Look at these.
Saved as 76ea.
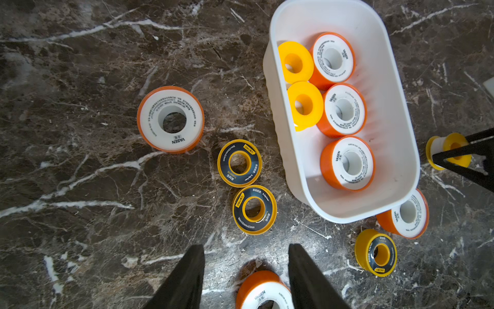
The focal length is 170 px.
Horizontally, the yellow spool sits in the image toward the right.
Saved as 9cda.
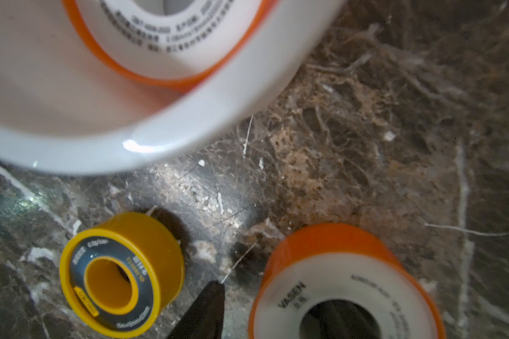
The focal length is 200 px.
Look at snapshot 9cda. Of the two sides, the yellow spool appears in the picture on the left.
